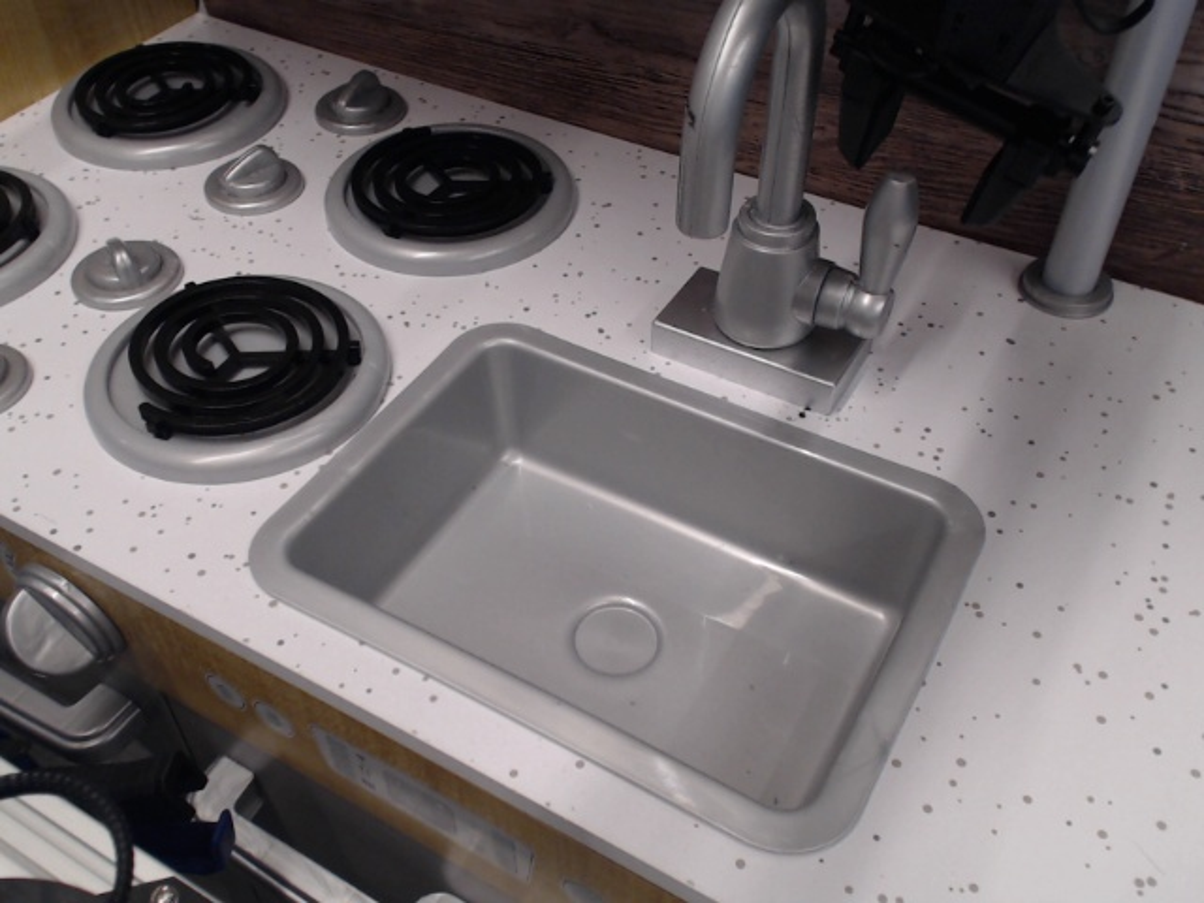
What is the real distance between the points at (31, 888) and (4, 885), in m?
0.007
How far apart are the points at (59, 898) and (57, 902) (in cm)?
0.1
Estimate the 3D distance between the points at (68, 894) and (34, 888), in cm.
0.8
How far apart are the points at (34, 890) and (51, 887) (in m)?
0.004
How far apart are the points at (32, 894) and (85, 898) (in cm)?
1.3
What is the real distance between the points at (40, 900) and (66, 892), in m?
0.006
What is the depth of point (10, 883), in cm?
26.6
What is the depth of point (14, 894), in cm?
26.4
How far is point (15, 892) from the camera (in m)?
0.265
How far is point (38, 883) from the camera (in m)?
0.266
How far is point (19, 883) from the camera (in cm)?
26.6
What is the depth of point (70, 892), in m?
0.265
